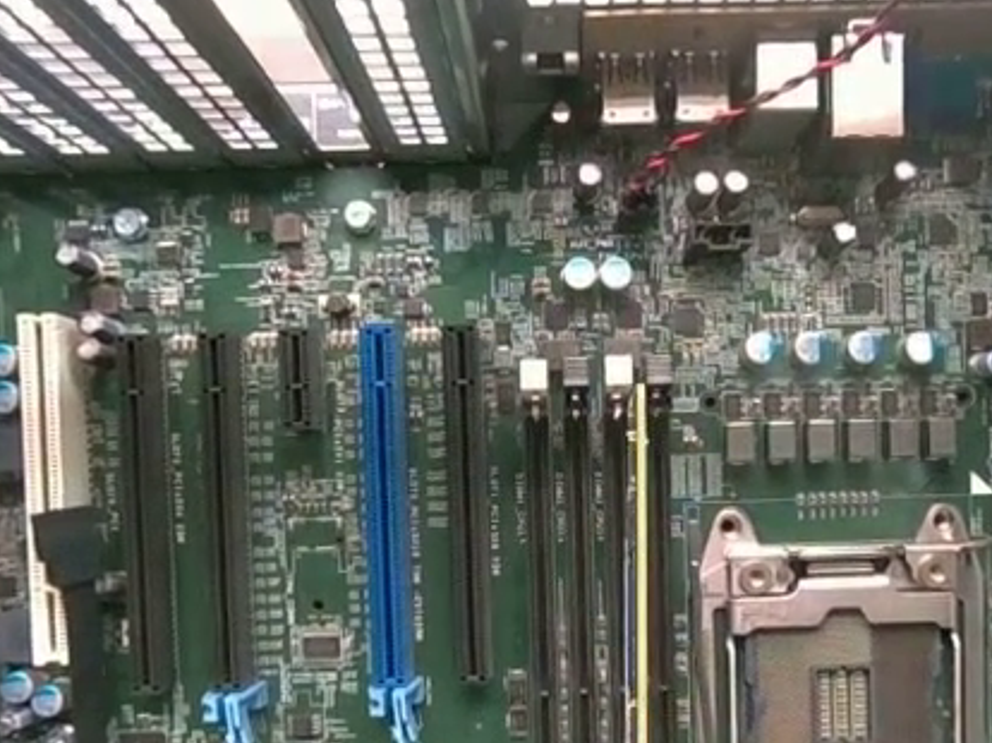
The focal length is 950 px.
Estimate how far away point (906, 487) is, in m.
0.246
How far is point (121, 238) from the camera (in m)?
0.239
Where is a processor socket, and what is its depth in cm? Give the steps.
Position in the image: (839, 650)
Endpoints: (698, 700), (983, 697)
Span in the image = √((983 - 698)² + (700 - 697)²) = 285 px
Physical span ≈ 7.6 cm
Distance from the camera = focal length · physical span / span in the image = 950 · 7.6 / 285 = 25.3 cm
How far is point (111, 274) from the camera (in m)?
0.239
